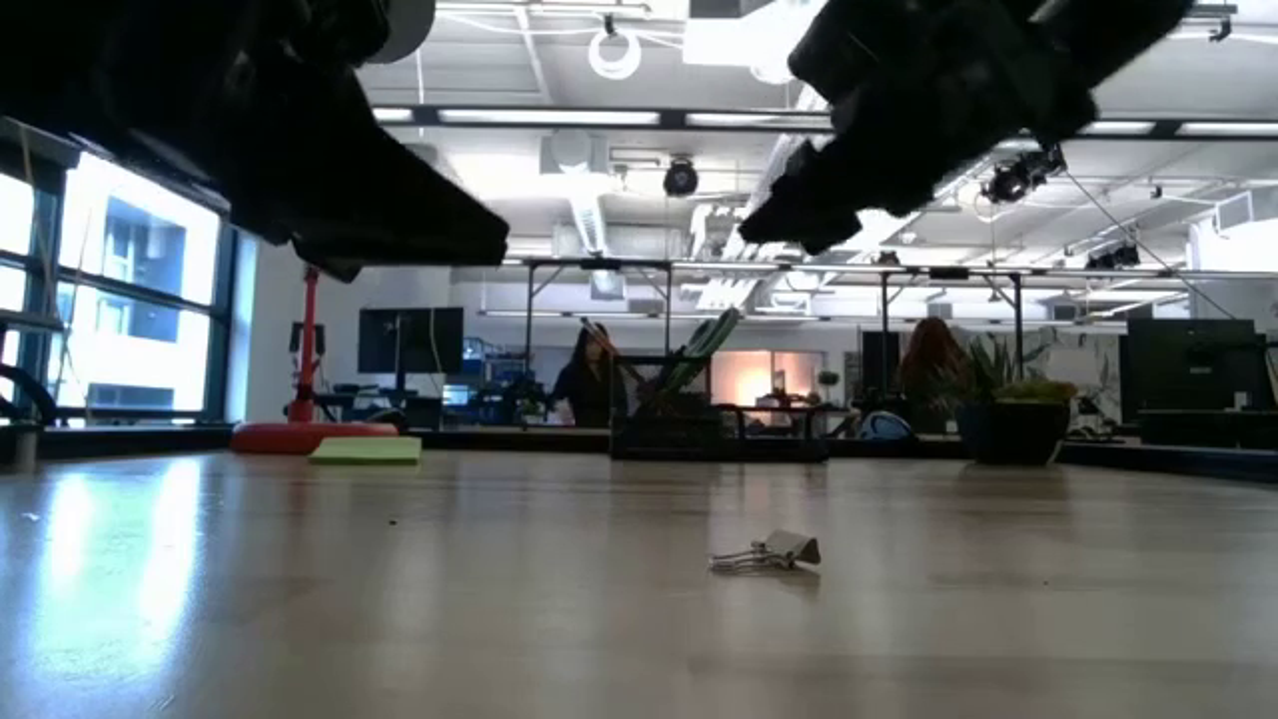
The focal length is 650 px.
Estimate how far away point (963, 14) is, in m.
0.264
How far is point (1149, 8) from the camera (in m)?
0.343
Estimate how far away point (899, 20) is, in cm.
32.2
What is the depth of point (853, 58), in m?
0.347
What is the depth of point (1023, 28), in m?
0.364
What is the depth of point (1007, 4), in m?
0.376
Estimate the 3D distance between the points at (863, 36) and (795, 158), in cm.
7.0
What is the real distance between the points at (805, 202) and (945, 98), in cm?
7.4
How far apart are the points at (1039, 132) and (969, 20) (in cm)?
16.9
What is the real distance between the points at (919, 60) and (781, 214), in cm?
11.4
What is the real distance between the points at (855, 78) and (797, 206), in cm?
9.7
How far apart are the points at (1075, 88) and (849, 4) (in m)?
0.144
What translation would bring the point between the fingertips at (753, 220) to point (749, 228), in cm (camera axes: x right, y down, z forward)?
0.0, 0.2, 1.1
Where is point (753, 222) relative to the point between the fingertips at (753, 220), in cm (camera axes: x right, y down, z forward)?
0.2, -0.2, 1.2
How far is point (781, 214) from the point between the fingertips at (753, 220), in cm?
1.8
